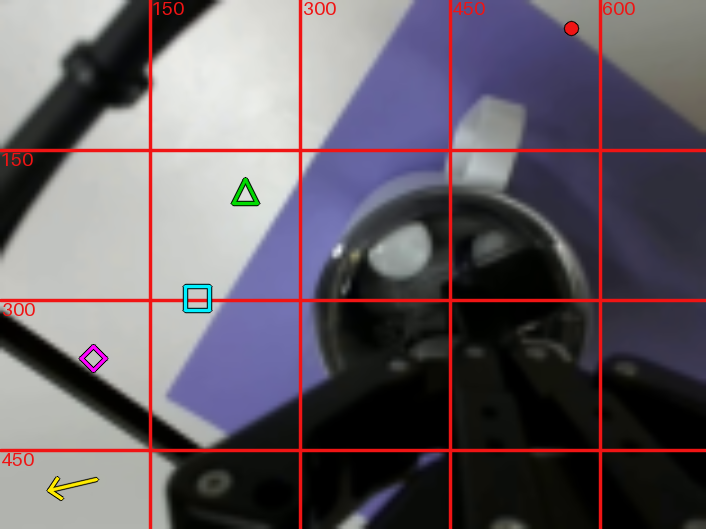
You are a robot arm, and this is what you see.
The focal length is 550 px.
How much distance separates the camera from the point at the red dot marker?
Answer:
9.3 inches
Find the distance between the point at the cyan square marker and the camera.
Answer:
11.2 inches
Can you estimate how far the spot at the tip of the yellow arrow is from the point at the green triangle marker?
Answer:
8.4 inches
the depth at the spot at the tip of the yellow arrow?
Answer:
12.7 inches
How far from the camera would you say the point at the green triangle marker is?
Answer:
10.5 inches
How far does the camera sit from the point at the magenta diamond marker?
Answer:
11.7 inches
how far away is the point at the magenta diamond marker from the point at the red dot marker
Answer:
11.2 inches
